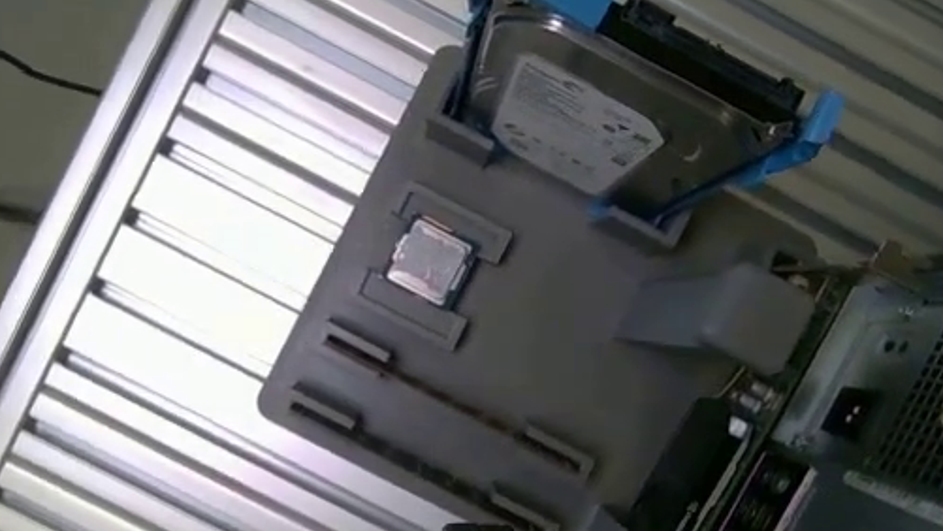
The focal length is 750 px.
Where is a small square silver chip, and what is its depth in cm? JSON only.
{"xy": [430, 262], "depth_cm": 35.5}
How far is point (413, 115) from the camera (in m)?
0.363
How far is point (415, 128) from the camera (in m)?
0.363
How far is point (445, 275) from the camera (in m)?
0.355
